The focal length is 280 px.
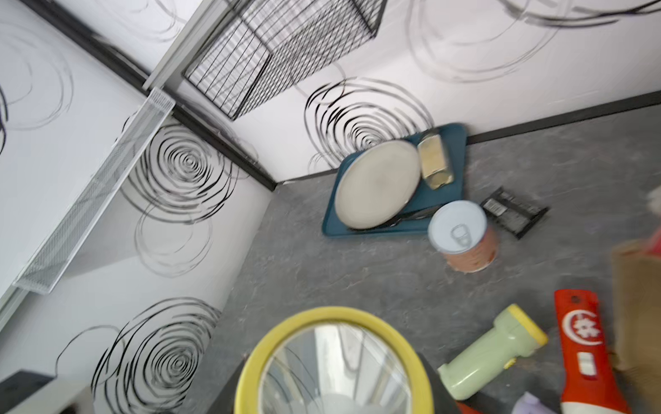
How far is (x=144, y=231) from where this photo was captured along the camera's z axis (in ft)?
2.355

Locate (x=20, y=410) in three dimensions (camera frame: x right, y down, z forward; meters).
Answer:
(-0.153, 0.094, 0.141)

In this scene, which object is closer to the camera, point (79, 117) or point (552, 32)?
point (552, 32)

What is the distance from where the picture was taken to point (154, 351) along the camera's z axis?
0.712 meters

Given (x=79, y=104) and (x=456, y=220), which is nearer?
(x=456, y=220)

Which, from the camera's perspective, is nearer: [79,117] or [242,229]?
[79,117]

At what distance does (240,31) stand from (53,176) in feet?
1.642

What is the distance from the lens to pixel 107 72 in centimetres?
68.1

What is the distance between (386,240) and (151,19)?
62.4 cm

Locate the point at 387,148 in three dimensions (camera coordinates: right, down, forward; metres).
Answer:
(0.124, -0.118, 0.616)

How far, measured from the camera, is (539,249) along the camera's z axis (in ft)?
1.188

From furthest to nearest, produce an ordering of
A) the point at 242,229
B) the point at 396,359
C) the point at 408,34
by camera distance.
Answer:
the point at 242,229
the point at 408,34
the point at 396,359

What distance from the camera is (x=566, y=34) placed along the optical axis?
14.46 inches

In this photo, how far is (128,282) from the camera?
0.687 metres

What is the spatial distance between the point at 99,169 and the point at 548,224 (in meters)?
0.822

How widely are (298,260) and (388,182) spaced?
0.270 meters

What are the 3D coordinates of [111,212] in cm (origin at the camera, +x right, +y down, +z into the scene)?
(-51.8, 1.2, 67.6)

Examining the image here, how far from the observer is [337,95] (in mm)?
598

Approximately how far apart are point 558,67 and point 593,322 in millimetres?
325

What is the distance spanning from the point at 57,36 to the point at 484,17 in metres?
0.851

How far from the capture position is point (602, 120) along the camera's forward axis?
0.387 m

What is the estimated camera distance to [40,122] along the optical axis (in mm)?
596

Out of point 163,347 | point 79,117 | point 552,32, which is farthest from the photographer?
point 163,347
